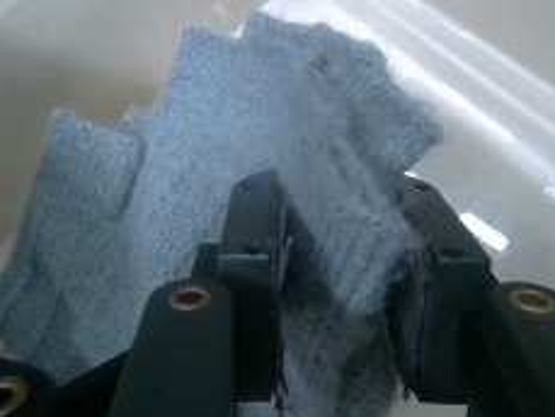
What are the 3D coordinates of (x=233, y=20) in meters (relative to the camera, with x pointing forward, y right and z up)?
(0.209, -0.017, 0.075)

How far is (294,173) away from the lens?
4.01 inches

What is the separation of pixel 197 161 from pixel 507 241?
103mm

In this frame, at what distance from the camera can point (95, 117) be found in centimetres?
19.2

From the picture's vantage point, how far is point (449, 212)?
87 millimetres

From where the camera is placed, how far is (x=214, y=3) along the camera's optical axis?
19.6cm

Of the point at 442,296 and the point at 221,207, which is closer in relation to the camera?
the point at 442,296

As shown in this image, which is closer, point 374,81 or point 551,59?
point 374,81

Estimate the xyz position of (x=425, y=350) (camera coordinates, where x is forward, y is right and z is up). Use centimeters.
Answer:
(7.8, 2.2, -2.1)

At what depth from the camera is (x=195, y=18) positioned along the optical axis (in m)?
0.194

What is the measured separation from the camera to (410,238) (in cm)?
8.4

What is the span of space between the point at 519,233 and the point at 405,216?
0.316ft

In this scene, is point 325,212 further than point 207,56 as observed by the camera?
No

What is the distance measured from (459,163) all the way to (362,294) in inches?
4.22

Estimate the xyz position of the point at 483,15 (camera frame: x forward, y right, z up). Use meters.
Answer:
(0.179, 0.071, 0.066)

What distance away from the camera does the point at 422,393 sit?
80mm

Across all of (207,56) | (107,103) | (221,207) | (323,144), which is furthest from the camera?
(107,103)

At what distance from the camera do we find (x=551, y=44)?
164mm

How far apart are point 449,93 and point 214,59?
0.296 feet

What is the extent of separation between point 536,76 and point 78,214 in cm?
15.4

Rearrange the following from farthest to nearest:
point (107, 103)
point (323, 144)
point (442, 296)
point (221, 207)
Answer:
point (107, 103)
point (221, 207)
point (323, 144)
point (442, 296)

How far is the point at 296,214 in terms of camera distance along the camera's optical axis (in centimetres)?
9.7
